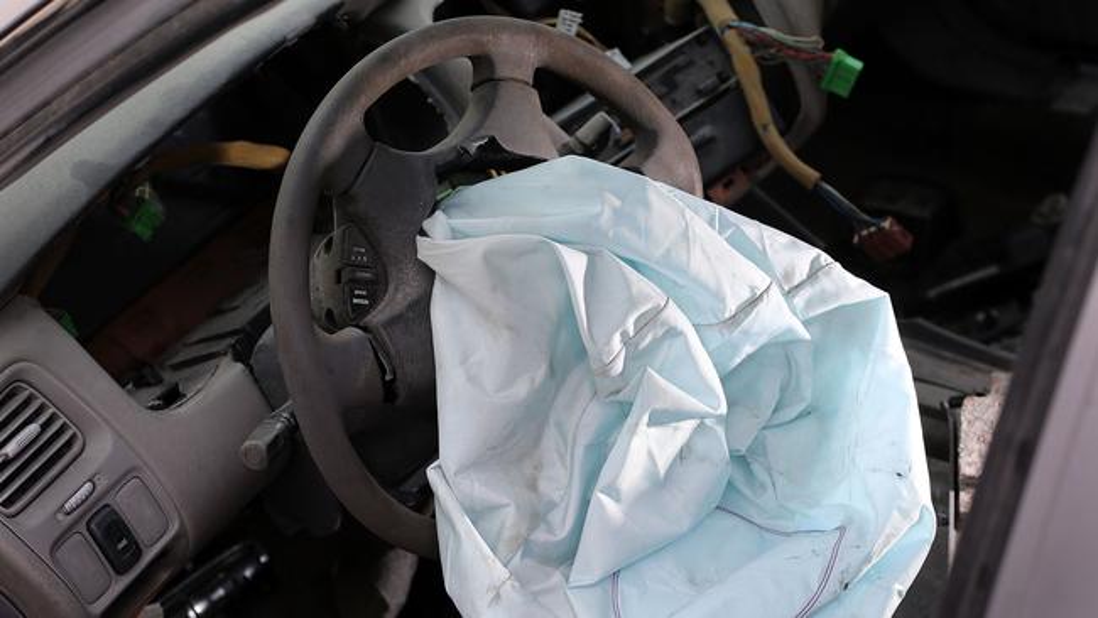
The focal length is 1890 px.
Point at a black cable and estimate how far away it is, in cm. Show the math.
Position in the image: (845, 206)
Edge pixels: (815, 186), (875, 227)
Size in the image = sqrt((875 - 815)^2 + (227 - 186)^2) = 73 px
True size ≈ 6.8 cm
Distance = focal length * true size / size in the image = 1890 * 6.8 / 73 = 176.1 cm
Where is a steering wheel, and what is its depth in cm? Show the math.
Position in the image: (396, 220)
Edge pixels: (304, 438), (532, 22)
Size in the image = sqrt((532 - 304)^2 + (438 - 22)^2) = 474 px
True size ≈ 32.6 cm
Distance = focal length * true size / size in the image = 1890 * 32.6 / 474 = 130.0 cm
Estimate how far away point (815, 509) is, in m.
1.23
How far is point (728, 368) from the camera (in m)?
1.25
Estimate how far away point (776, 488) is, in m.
1.26
